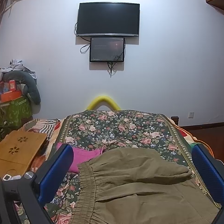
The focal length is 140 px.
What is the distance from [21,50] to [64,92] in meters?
0.887

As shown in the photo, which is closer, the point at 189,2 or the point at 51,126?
the point at 51,126

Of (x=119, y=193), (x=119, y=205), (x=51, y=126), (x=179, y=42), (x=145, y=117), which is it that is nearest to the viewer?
(x=119, y=205)

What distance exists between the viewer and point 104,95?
1752 mm

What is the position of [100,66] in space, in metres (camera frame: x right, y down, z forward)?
(-0.148, -0.535, 1.637)

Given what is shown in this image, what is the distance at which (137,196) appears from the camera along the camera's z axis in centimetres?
31.0

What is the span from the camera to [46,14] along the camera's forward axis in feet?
4.534

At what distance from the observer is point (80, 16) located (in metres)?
1.364

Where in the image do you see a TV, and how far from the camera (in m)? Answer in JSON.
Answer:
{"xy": [109, 19], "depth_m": 1.389}

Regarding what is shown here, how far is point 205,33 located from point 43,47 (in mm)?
2231

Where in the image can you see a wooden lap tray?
[14,152]

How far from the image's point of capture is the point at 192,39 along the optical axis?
151.1 cm

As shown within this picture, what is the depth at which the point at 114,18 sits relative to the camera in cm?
138.6

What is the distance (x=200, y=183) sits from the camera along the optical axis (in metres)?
0.384

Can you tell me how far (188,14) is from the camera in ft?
4.548

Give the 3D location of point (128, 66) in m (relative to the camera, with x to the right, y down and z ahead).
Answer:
(0.188, -0.545, 1.641)

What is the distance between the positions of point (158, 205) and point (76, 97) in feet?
5.333

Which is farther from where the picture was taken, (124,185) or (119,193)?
(124,185)

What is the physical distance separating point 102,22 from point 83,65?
0.555 metres

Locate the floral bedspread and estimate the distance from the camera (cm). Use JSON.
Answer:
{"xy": [123, 126], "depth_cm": 93.4}

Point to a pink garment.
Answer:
(85, 157)
